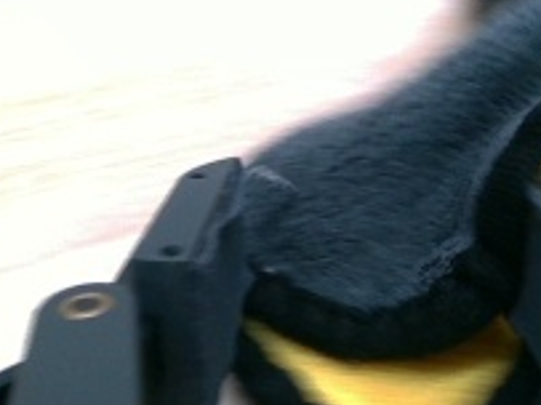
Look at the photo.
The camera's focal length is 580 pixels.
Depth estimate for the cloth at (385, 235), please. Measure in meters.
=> ~0.101 m.
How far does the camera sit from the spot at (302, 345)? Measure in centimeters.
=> ~9.7 cm.
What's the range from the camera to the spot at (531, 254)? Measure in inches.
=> ~3.3 in.
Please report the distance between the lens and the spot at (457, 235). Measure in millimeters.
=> ~97 mm.
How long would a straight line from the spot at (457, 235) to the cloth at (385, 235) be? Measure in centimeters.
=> ~1.2 cm.
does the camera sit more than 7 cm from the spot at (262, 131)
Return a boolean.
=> True
